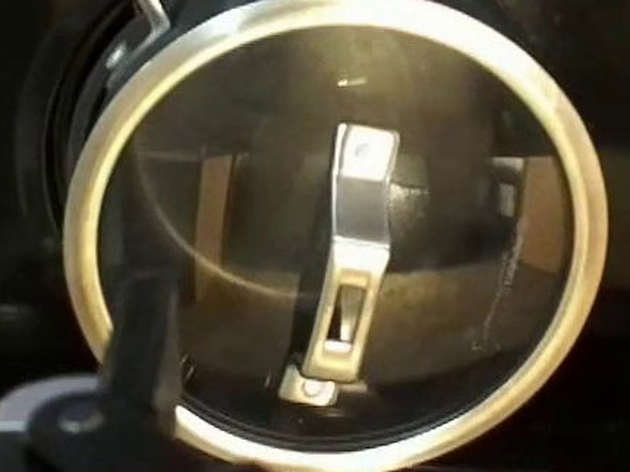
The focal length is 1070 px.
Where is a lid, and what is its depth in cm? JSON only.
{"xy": [342, 163], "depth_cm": 32.9}
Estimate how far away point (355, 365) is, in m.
0.33
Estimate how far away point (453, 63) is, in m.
0.39
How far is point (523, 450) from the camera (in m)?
0.56
